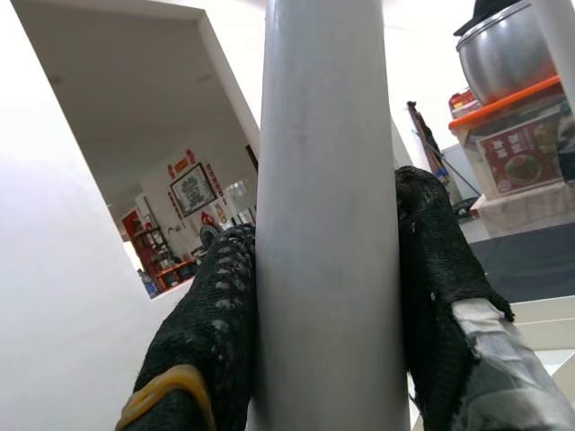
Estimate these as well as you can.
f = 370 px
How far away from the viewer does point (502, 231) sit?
108 cm
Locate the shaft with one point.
(329, 224)
